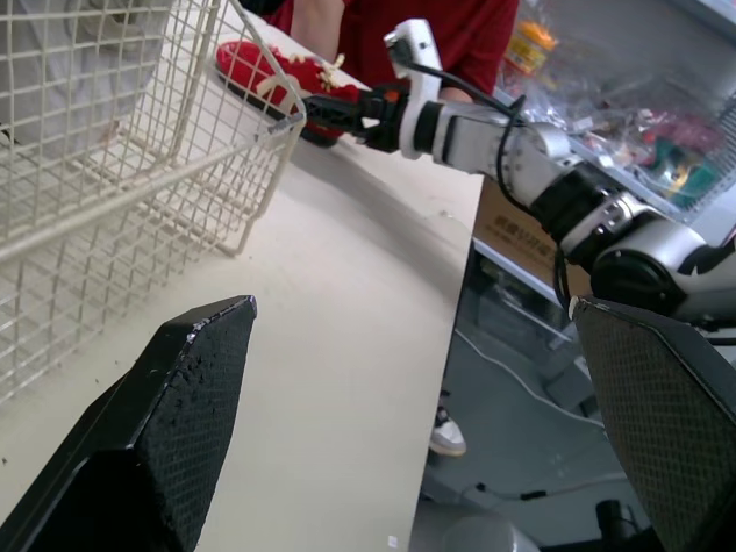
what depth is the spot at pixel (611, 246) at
Somewhere near 34.4 cm.

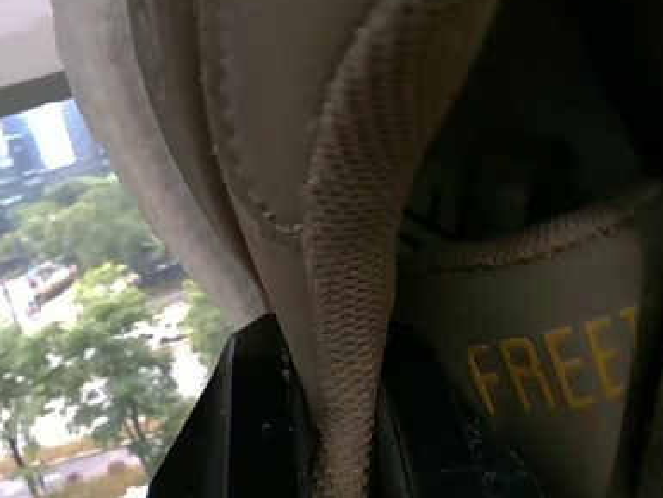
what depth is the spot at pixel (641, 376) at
Somewhere near 8.0 cm.

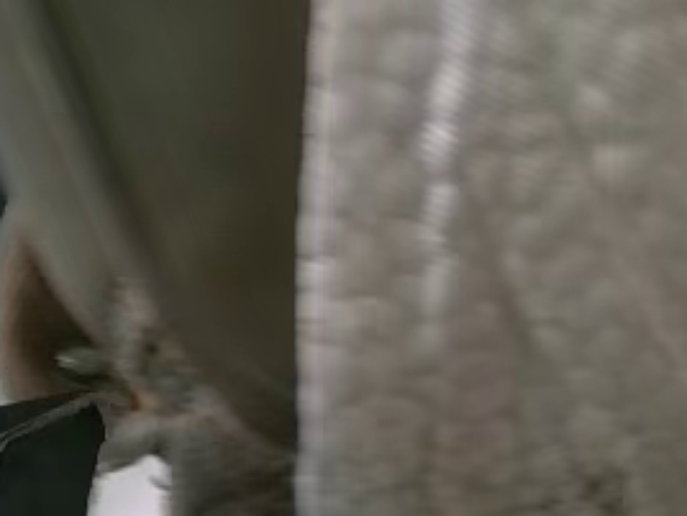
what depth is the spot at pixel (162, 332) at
Somewhere near 9.7 cm.

